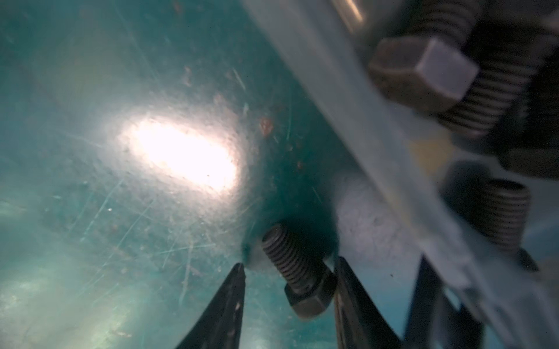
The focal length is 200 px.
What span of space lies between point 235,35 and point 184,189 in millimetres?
58

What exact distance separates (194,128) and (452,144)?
0.096m

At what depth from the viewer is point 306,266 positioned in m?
0.085

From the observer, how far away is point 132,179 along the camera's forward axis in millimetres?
81

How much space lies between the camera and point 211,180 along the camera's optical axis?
0.080 meters

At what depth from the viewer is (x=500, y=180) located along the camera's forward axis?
7.2 cm

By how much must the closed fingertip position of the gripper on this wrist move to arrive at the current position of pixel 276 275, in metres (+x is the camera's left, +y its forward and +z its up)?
(0.001, 0.005, -0.001)

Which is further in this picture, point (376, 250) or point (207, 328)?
point (376, 250)

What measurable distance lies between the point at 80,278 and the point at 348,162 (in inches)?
5.89

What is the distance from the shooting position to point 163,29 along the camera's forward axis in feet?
0.198

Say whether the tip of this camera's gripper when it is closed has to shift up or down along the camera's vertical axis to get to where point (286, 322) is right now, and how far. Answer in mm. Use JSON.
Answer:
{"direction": "down", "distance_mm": 34}

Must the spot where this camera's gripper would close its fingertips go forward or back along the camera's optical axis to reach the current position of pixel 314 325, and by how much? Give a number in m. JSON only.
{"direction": "forward", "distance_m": 0.020}

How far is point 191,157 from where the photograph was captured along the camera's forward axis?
7.7cm

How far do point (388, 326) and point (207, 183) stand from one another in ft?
0.259

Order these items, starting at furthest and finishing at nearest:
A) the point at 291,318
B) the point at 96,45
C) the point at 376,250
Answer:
the point at 291,318, the point at 376,250, the point at 96,45

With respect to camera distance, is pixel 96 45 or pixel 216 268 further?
pixel 216 268

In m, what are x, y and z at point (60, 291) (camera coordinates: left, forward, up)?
(0.124, 0.111, -0.065)

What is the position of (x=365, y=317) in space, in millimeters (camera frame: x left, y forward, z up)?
(-29, 66, -47)

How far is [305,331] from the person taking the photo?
118 mm

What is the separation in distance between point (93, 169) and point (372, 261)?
0.421 ft

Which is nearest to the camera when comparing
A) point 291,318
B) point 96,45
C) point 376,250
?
point 96,45

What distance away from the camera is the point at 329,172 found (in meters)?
0.077

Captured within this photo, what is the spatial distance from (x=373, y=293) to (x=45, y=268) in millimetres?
174

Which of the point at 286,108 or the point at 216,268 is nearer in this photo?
the point at 286,108

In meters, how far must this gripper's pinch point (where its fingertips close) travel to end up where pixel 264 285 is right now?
0.013

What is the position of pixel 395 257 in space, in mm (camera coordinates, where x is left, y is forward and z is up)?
(-56, 92, -39)

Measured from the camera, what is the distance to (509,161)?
0.066 metres
